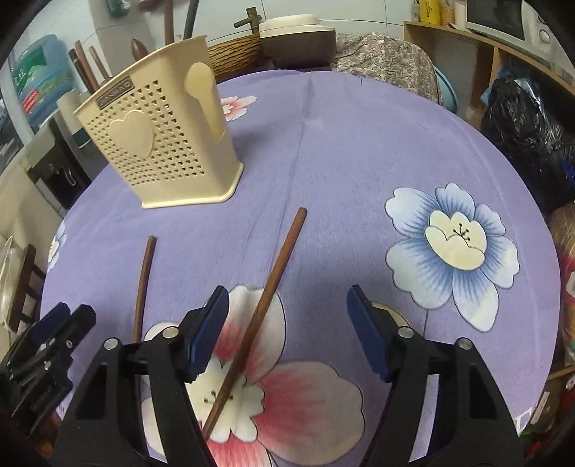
[request] Guess how far the spot at (390, 68) is from the lens.
a. 32.5 inches b. 19.4 inches
[reply] b.
[request] What's the camera's distance to the spot at (124, 151)?
a. 13.1 inches b. 6.3 inches c. 56.0 inches d. 27.1 inches
[reply] b.
[request] Is the spot at (411, 246) in front of the spot at (285, 147), as seen from the camera?
a. No b. Yes
[reply] b.
[request] Can you tell how much farther the camera is from the spot at (286, 101) than from the spot at (151, 307)?
a. 13.0 inches b. 7.2 inches
[reply] b.
[request] Could you estimate how far the spot at (436, 121) is from the camera?
a. 18.0 inches b. 9.7 inches
[reply] b.
[request] Measure the straight-line distance from the spot at (436, 121) to the spot at (124, 151).
a. 15.8 inches b. 71.3 inches c. 33.6 inches
[reply] a.
